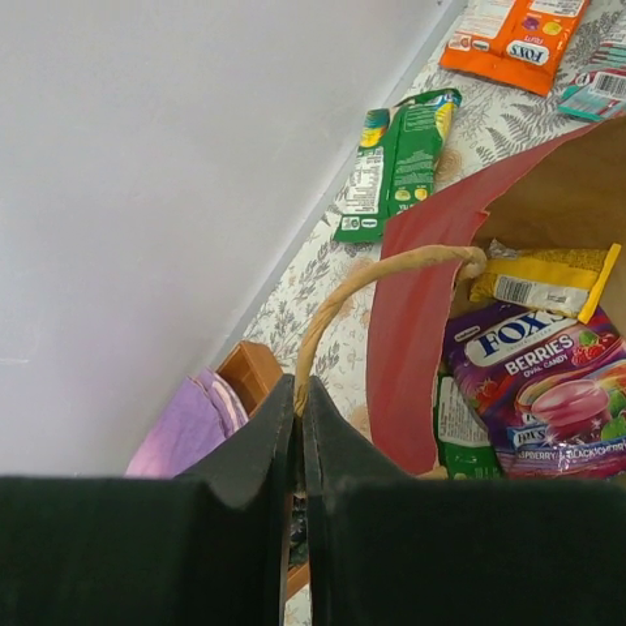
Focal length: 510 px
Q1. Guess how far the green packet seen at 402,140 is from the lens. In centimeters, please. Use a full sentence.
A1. The green packet seen at 402,140 sits 54.1 centimeters from the camera.

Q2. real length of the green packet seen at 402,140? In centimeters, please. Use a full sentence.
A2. Judging from the image, the green packet seen at 402,140 is about 16.5 centimeters long.

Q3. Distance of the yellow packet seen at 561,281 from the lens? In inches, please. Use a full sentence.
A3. Measured from the camera, the yellow packet seen at 561,281 is 16.3 inches away.

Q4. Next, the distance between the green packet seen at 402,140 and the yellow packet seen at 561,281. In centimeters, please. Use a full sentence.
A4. distance from the green packet seen at 402,140 to the yellow packet seen at 561,281 is roughly 23.2 centimeters

